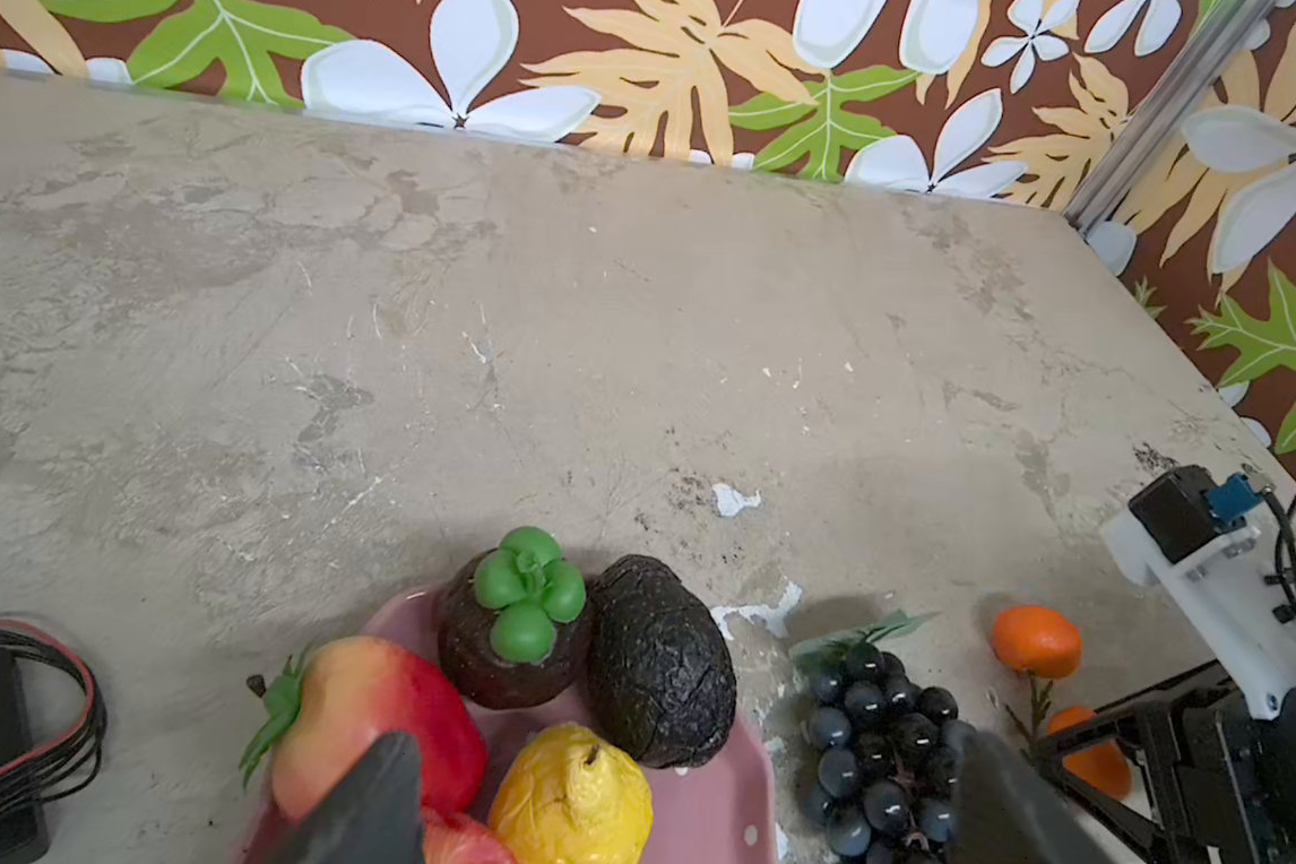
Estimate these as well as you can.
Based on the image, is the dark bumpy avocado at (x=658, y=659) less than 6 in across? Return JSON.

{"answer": true}

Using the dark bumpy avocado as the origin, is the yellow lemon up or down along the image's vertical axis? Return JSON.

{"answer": "down"}

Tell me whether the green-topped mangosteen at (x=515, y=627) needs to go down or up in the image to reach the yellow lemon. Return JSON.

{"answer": "down"}

